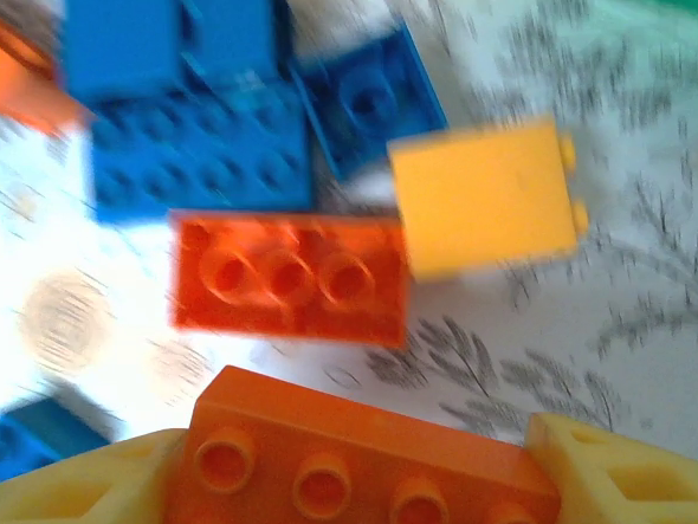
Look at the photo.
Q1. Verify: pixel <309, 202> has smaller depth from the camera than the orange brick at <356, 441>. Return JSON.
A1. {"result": false}

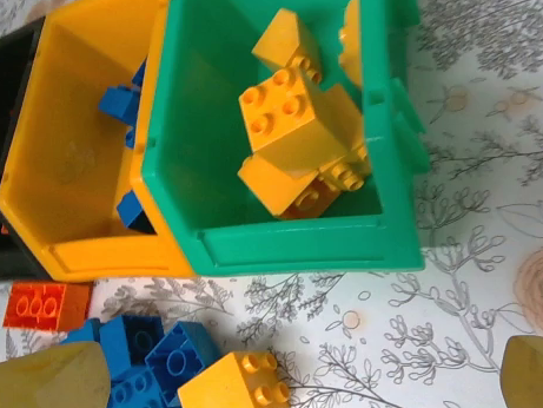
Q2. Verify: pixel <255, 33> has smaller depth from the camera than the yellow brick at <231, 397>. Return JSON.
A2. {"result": false}

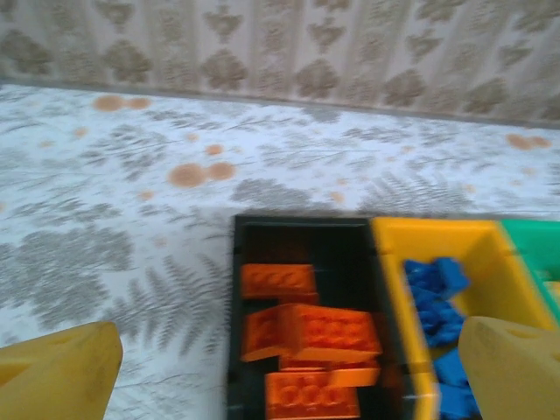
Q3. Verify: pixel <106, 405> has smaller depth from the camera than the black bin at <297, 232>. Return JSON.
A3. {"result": true}

